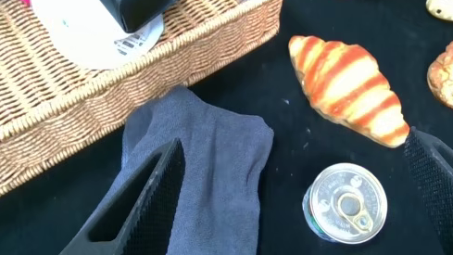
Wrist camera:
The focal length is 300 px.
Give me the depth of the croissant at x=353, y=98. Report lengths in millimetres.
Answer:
282 millimetres
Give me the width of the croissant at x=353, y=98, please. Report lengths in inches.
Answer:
2.8 inches
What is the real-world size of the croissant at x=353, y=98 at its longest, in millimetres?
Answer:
124 millimetres
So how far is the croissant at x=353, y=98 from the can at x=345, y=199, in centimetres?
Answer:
9.8 centimetres
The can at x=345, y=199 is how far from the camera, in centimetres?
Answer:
24.8 centimetres
